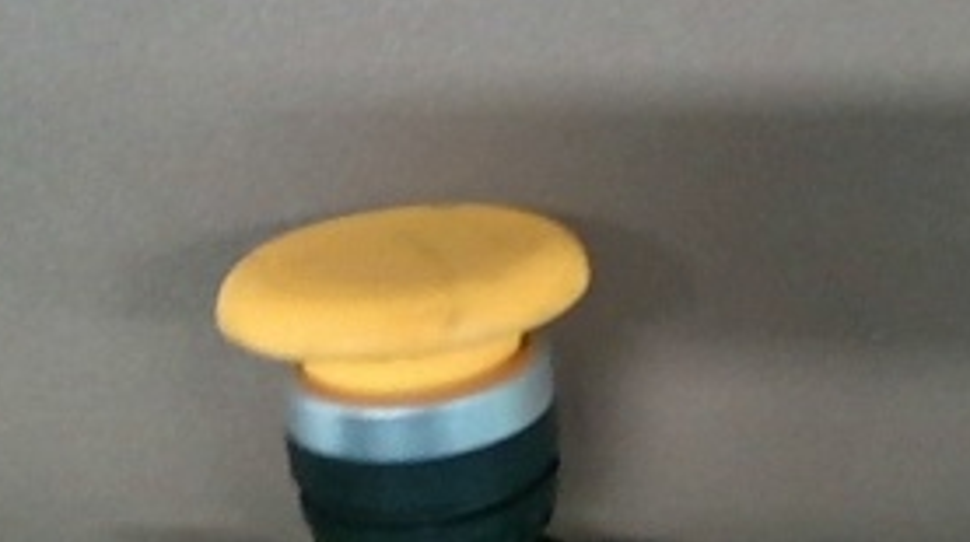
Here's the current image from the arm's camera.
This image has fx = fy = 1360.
The actual length of the yellow button at <411, 302> is close to 37 millimeters.
